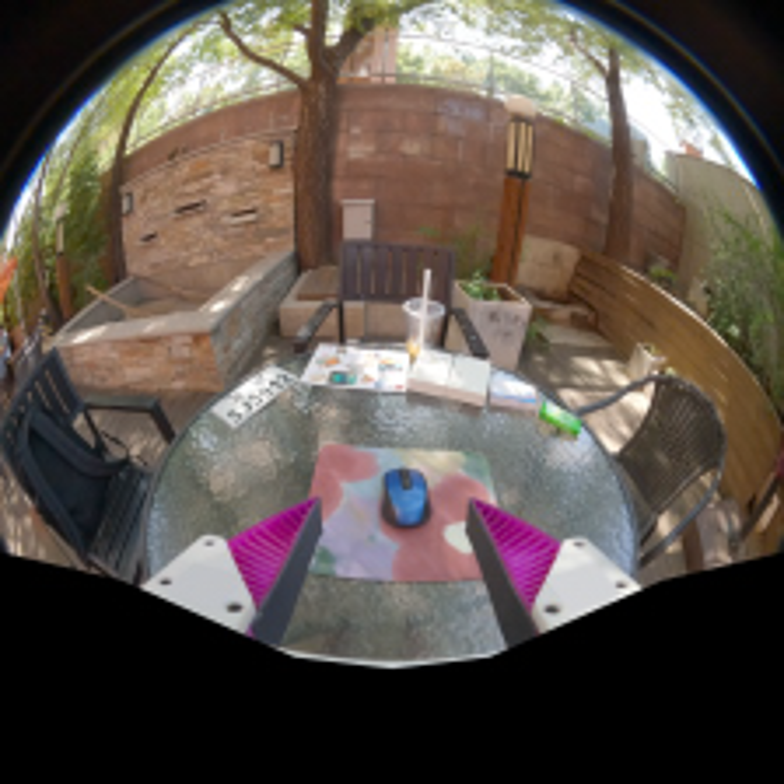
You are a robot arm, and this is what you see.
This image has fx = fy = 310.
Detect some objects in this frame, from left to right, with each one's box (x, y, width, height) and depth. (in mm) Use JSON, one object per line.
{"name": "white number sign", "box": [214, 368, 84, 59], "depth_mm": 537}
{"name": "dark wooden chair", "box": [294, 242, 196, 115], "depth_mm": 1222}
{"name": "colorful paper sheet", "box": [301, 343, 109, 49], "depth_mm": 636}
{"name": "floral mouse pad", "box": [312, 444, 185, 137], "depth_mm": 341}
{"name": "blue computer mouse", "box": [382, 469, 48, 59], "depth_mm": 354}
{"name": "clear plastic cup", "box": [402, 298, 42, 62], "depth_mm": 654}
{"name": "white book", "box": [406, 350, 84, 56], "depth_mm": 584}
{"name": "stone planter", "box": [444, 280, 88, 91], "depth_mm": 1757}
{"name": "wooden lamp post", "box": [490, 94, 46, 193], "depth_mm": 1845}
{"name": "green small packet", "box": [539, 399, 42, 39], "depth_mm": 519}
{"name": "stone planter", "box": [626, 343, 39, 39], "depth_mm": 1895}

